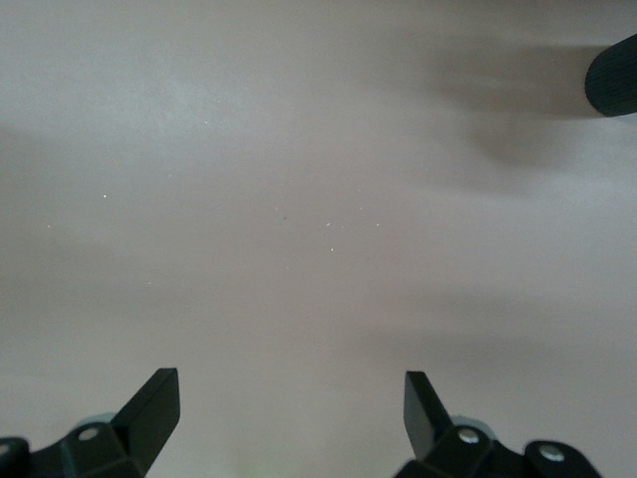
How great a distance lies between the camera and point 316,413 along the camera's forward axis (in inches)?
24.68

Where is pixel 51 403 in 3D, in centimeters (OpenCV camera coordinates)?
(-45.0, 27.3, 63.7)

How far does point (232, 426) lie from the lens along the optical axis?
63.5 cm

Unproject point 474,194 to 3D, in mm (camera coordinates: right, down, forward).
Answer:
(225, -67, 564)

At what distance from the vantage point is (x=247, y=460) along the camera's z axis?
2.117ft

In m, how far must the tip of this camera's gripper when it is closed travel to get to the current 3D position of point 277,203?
0.429

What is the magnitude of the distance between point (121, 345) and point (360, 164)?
1.555 feet

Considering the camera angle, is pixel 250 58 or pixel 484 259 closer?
pixel 250 58

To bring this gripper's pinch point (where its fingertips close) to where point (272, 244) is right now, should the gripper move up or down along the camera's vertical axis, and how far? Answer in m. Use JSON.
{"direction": "up", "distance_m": 0.054}

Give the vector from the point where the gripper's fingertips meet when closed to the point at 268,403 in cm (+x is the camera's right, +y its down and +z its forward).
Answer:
(-7.5, 20.7, 46.2)

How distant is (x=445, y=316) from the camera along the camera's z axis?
59.4cm

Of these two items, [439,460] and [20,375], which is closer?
[439,460]

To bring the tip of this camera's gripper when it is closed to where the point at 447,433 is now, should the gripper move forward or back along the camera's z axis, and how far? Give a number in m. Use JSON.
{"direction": "back", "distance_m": 0.057}

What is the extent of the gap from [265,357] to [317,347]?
84mm

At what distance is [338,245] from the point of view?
22.87 inches

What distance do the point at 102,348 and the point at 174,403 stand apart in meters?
0.569

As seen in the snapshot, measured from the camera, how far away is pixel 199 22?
21.14 inches

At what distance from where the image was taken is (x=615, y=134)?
1.791ft

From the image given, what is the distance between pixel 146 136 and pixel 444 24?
1.486ft

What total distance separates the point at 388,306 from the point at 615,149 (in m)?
0.397

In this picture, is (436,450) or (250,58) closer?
(436,450)

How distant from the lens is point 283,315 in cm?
60.1

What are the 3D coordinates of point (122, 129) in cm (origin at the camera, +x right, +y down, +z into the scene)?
(-29.1, -16.3, 56.3)

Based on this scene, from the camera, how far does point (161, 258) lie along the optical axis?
0.592 meters

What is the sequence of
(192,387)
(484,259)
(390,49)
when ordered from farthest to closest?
1. (192,387)
2. (484,259)
3. (390,49)

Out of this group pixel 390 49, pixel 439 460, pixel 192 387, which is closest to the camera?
pixel 439 460

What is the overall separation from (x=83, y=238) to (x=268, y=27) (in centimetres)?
42.0
